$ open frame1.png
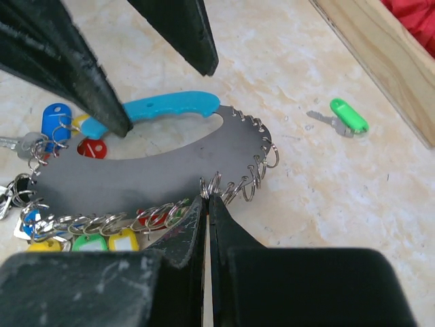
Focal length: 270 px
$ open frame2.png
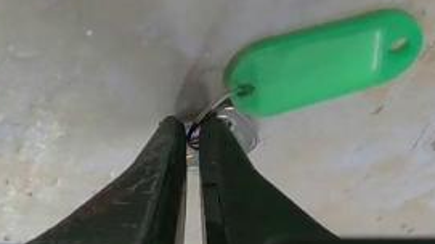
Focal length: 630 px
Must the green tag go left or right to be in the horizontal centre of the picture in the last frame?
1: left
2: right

1

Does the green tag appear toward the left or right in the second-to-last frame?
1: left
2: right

1

